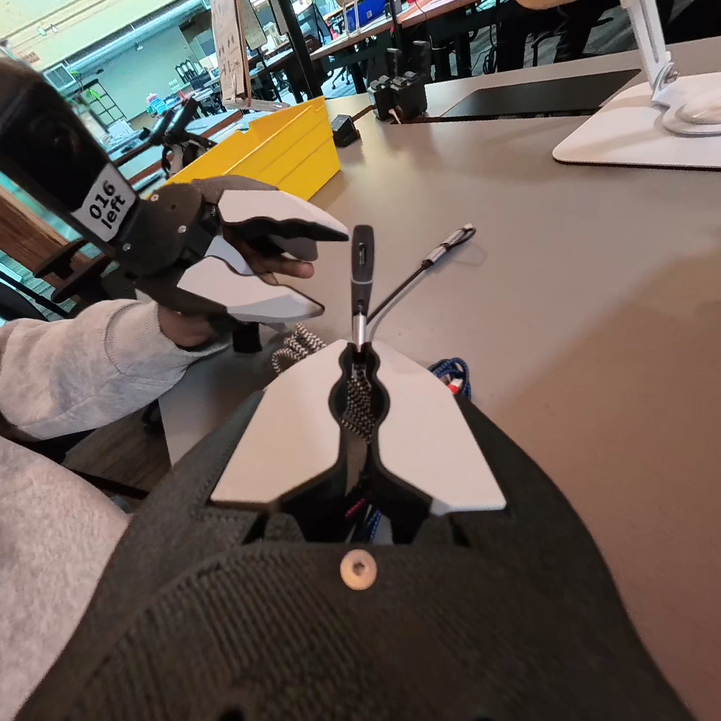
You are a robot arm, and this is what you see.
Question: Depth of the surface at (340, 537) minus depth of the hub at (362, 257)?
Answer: The surface at (340, 537) is farther from the camera than the hub at (362, 257) by 5.6 centimeters.

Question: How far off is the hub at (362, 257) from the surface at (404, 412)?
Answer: A string stretched from the surface at (404, 412) to the hub at (362, 257) would measure 6.4 centimeters.

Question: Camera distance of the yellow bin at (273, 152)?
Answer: Relative to the camera, the yellow bin at (273, 152) sits at a depth of 42.8 centimeters.

